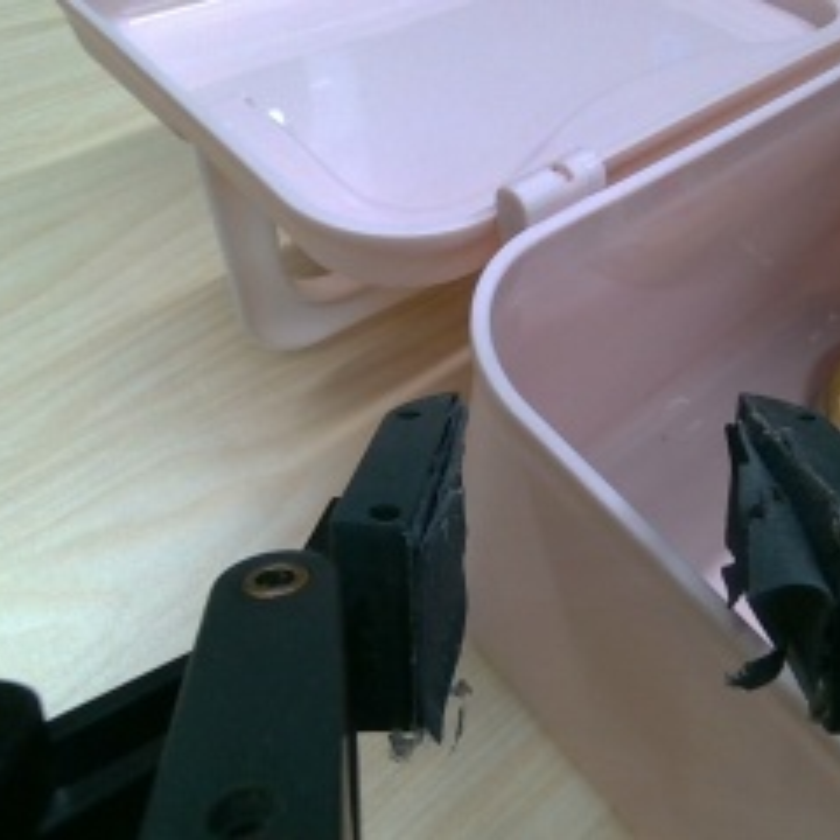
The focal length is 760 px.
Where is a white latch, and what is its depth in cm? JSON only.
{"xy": [558, 183], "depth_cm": 13.2}
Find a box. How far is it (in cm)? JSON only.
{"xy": [691, 292], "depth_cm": 20.5}
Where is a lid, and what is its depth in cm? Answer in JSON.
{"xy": [379, 110], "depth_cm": 19.5}
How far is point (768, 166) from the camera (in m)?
0.181
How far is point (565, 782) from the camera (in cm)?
20.2
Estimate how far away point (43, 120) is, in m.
0.296
